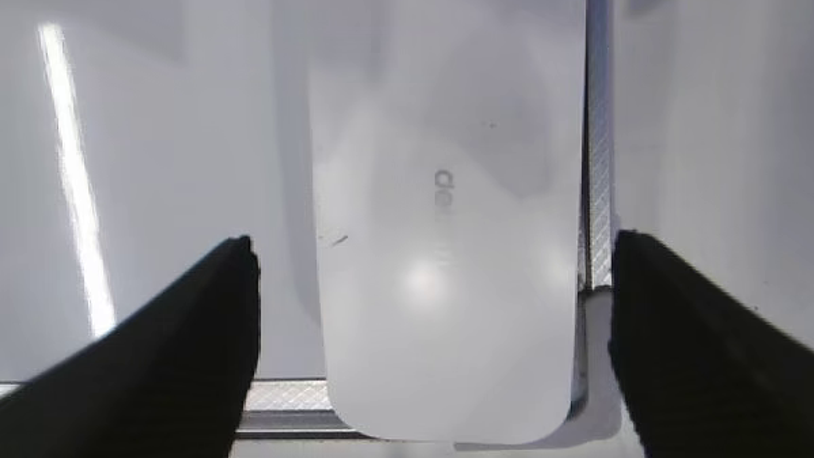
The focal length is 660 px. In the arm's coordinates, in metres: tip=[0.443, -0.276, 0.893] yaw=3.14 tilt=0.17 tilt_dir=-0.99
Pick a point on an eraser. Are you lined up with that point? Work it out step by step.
Eraser: pixel (445, 177)
Where the gripper would land: (445, 189)
Offset right in the picture ≈ -0.001 m
Offset up in the picture ≈ 0.003 m
Picture right, in the arm's axes = (cos(yaw), sin(yaw)) = (cos(3.14), sin(3.14)) = (-1.000, 0.002)
Picture up, in the arm's axes = (-sin(yaw), cos(yaw)) = (-0.002, -1.000)
Move = offset right × picture right + offset up × picture up = -0.001 × (-1.000, 0.002) + 0.003 × (-0.002, -1.000) = (0.001, -0.003) m
New position = tip + move = (0.443, -0.276) + (0.001, -0.003) = (0.444, -0.279) m
Length of the move = √(0.001² + (-0.003)²) = 0.003 m
Lined up (within 0.02 m)? 0.003 < 0.02, so yes
